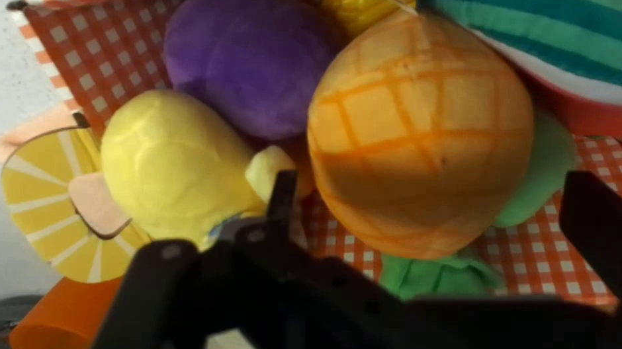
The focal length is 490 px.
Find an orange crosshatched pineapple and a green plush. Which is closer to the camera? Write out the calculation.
Orange crosshatched pineapple: pixel (420, 116), depth: about 14.7 cm
Green plush: pixel (552, 149), depth: about 21.1 cm
Depths: 14.7 < 21.1
Answer: orange crosshatched pineapple
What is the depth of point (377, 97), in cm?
15.2
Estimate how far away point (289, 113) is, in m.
0.196
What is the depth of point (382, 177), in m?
0.155
